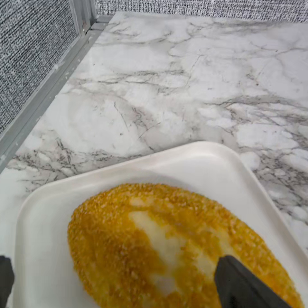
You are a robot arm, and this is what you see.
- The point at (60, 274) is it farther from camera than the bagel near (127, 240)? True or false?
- True.
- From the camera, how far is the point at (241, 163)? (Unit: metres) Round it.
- 0.22 m.
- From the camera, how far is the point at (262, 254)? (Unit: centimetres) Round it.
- 14 cm.
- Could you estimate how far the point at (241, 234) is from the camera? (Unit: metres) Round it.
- 0.15 m.
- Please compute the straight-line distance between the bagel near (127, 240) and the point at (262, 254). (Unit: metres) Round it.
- 0.08 m.
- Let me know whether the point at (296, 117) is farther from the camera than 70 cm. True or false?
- False.
